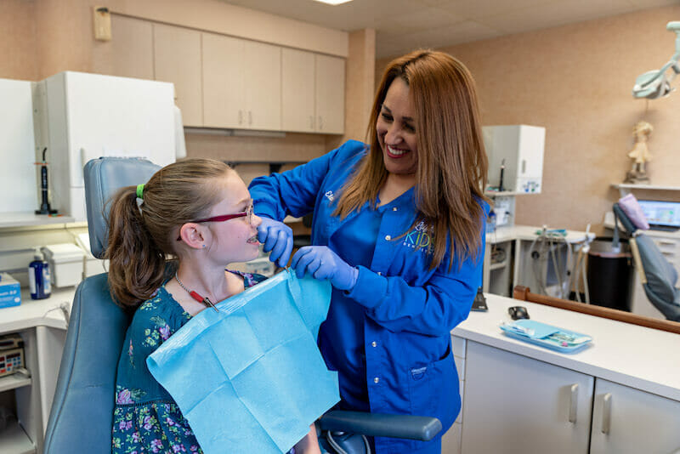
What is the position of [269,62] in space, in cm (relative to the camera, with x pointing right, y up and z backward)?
(-72, 167, -493)

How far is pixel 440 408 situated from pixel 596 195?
4.76 m

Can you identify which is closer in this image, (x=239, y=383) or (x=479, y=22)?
(x=239, y=383)

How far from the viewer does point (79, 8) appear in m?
3.65

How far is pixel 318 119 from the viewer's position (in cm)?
541

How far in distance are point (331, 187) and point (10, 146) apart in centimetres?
202

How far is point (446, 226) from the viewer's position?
1.12 meters

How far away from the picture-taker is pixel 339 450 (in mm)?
1143

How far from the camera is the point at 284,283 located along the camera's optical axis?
3.43ft

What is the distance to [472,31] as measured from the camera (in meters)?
5.58

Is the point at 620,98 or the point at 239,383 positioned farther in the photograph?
the point at 620,98

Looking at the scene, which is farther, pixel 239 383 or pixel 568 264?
pixel 568 264

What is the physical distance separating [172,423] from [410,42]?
5872mm

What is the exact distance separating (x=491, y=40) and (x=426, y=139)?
18.2 feet

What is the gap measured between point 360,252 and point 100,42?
3519mm

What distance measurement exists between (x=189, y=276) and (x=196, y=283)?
2cm

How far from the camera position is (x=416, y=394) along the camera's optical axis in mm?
1211

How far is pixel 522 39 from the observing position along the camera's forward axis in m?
5.68

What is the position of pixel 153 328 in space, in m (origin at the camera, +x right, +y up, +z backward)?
(-0.37, -0.20, -0.98)

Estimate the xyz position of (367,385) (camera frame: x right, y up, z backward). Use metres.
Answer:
(0.07, -0.39, -1.20)

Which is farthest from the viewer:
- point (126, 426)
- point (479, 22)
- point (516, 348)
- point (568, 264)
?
point (479, 22)

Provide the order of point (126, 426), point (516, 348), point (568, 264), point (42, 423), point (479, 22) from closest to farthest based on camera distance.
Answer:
point (126, 426)
point (516, 348)
point (42, 423)
point (568, 264)
point (479, 22)

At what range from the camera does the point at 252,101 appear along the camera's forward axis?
483 cm
